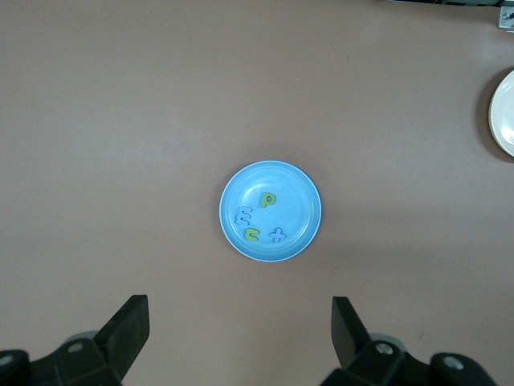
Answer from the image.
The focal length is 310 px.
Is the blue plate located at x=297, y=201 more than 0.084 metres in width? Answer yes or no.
yes
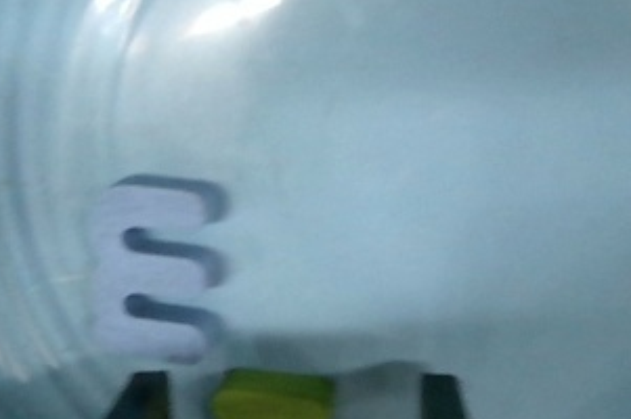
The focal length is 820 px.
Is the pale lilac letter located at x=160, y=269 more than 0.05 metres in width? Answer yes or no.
no
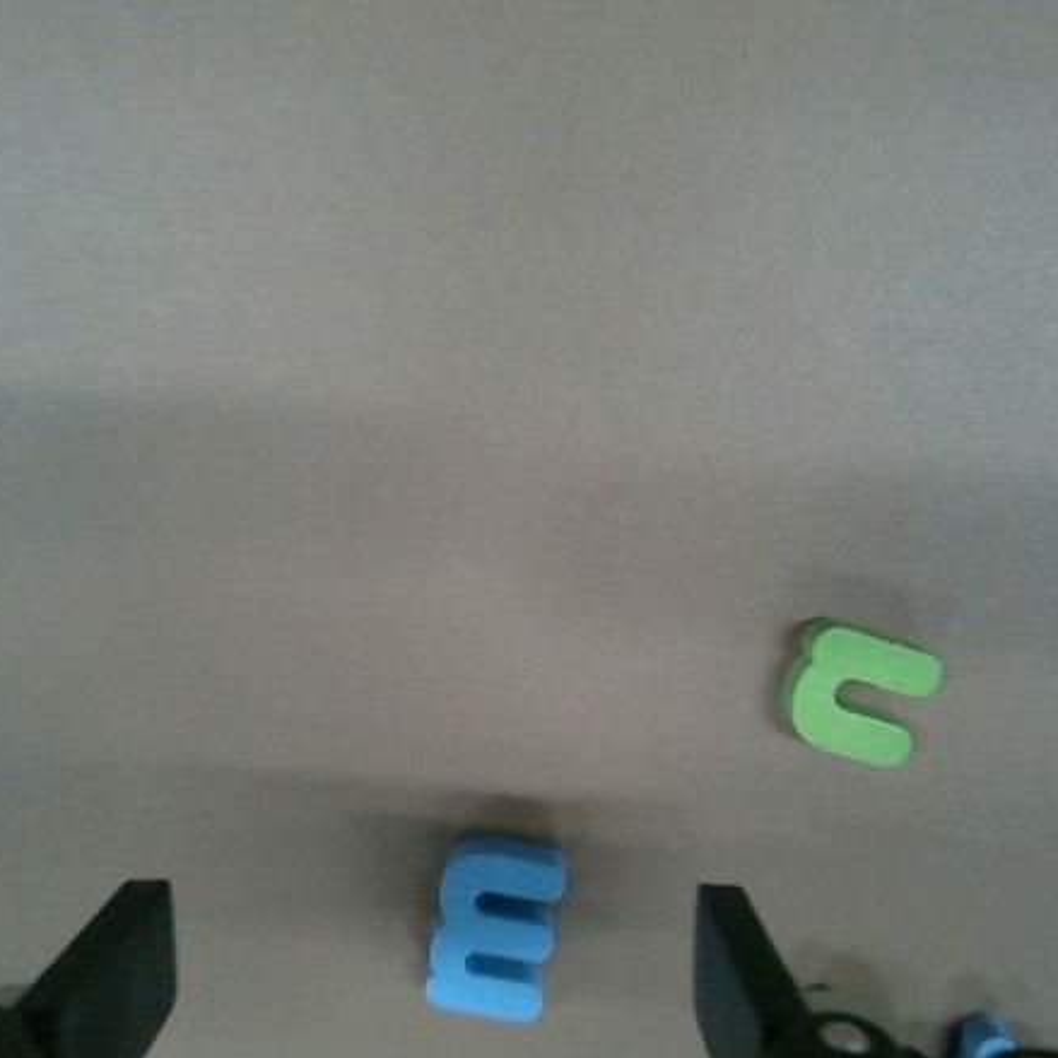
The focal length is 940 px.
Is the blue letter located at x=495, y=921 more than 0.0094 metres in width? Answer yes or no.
yes
